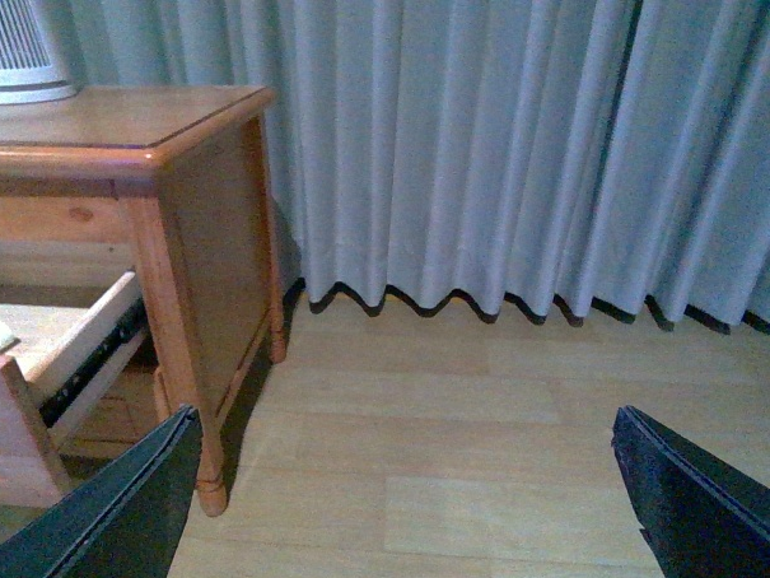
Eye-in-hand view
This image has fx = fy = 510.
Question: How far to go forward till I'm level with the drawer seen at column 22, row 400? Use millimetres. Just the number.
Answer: 189

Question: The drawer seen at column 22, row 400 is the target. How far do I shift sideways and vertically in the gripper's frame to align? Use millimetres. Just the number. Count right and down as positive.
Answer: -241, 154

